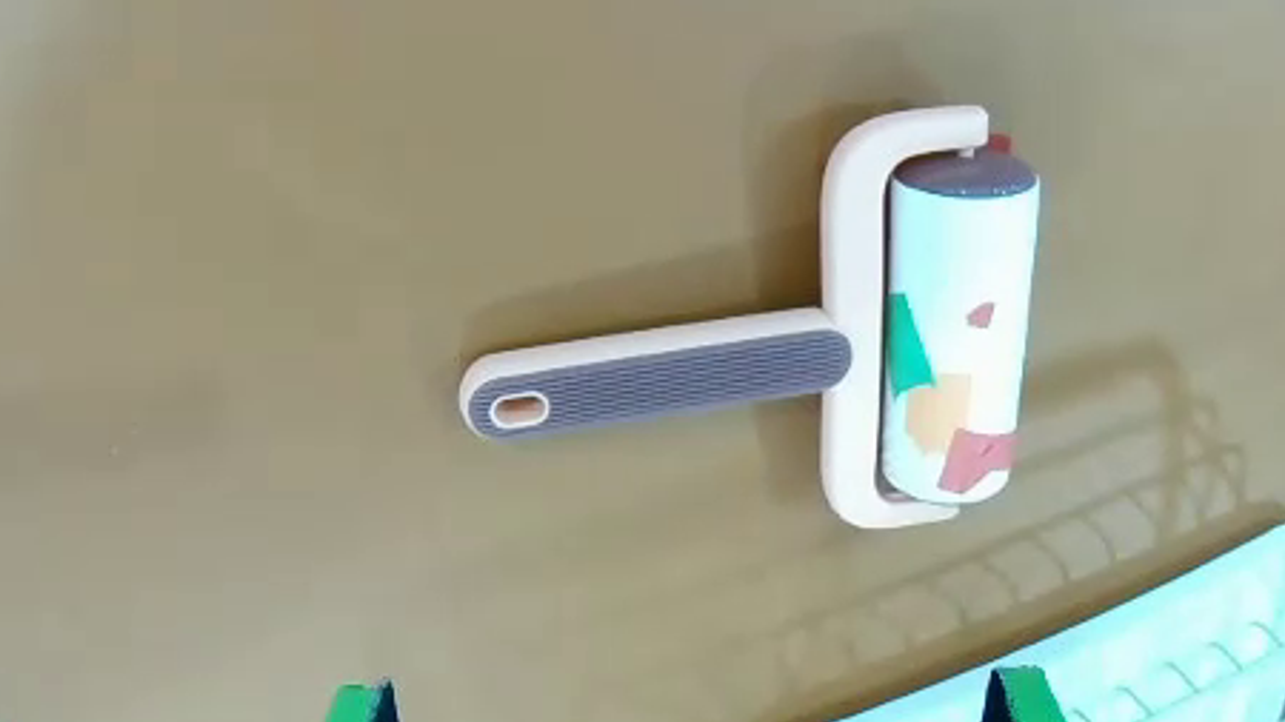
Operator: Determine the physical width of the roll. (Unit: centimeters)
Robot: The roll: about 4.2 centimeters.
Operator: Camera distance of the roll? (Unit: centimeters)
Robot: It's about 26.7 centimeters away.
